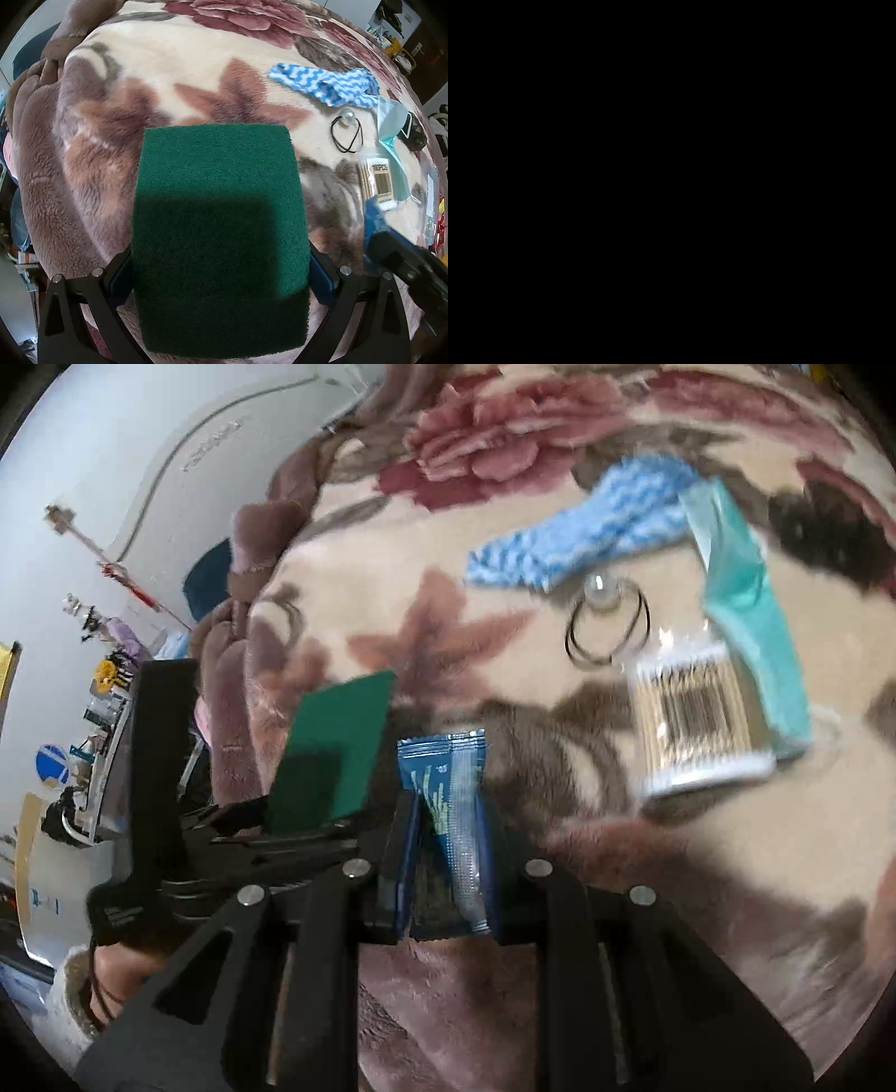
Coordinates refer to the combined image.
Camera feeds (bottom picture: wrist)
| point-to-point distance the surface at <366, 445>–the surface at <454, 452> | 22.5 cm |
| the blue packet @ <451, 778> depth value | 11.4 cm |
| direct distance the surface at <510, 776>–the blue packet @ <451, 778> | 7.6 cm |
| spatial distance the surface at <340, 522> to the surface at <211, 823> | 48.6 cm |
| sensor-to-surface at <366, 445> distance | 55.8 cm |
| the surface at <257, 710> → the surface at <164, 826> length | 21.4 cm |
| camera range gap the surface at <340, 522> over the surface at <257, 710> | 18.0 cm |
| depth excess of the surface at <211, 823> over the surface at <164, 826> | 6.8 cm |
